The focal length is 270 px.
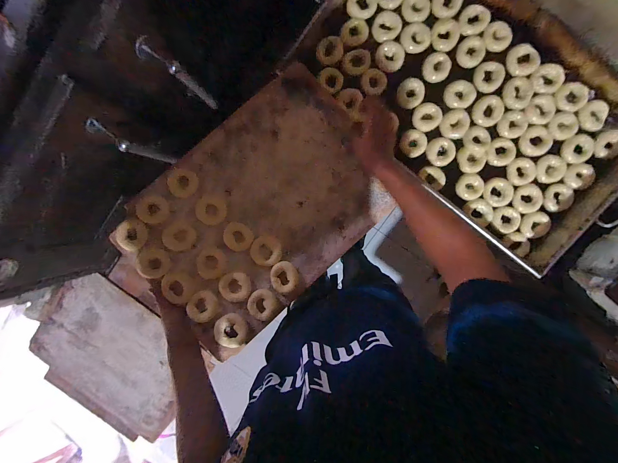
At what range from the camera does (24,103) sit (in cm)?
46.2

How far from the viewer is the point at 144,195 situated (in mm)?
615

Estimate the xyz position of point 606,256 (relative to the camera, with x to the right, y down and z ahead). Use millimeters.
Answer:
(775, 66, 693)

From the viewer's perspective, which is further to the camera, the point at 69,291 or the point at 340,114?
the point at 69,291

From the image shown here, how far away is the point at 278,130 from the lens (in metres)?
0.650

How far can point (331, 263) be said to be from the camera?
63.5cm

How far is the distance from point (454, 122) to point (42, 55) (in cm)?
87.8

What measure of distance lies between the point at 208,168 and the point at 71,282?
29.63 inches

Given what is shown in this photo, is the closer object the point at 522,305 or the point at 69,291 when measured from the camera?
the point at 522,305

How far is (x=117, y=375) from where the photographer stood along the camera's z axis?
0.998m

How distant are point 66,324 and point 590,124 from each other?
1.743 meters

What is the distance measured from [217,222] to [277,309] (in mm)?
246

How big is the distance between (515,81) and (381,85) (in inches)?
13.67

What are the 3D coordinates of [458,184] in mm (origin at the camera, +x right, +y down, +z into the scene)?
(412, -130, 735)

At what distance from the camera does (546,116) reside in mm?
703

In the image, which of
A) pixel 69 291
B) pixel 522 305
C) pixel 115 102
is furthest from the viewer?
pixel 69 291

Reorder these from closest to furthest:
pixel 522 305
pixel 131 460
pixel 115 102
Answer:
pixel 115 102 < pixel 522 305 < pixel 131 460

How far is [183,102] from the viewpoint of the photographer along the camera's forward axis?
73.5cm

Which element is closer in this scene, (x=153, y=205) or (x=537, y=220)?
(x=153, y=205)

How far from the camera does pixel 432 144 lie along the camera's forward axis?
0.738m

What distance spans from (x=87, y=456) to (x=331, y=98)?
7.837 ft

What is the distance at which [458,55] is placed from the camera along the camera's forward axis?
708 millimetres

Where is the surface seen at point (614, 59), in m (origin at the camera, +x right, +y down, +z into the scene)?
(0.708, -0.399, 0.616)
